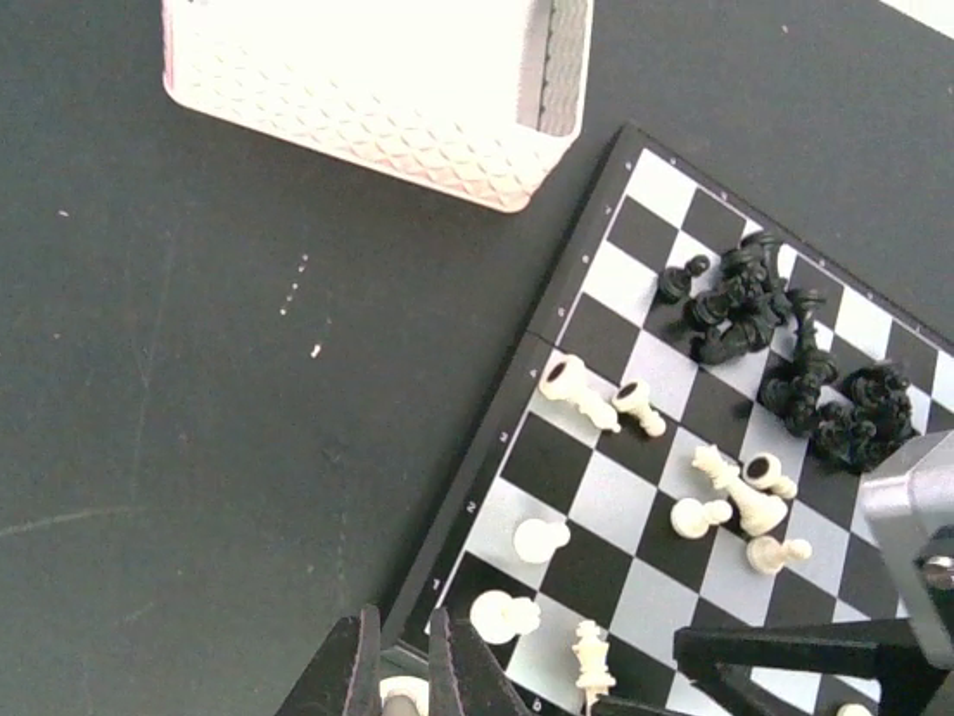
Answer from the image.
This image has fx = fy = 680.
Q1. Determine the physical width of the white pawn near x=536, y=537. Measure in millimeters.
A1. 16 millimeters

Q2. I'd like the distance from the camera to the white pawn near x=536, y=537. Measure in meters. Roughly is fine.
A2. 0.25 meters

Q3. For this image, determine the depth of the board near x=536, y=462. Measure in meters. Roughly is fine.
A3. 0.26 meters

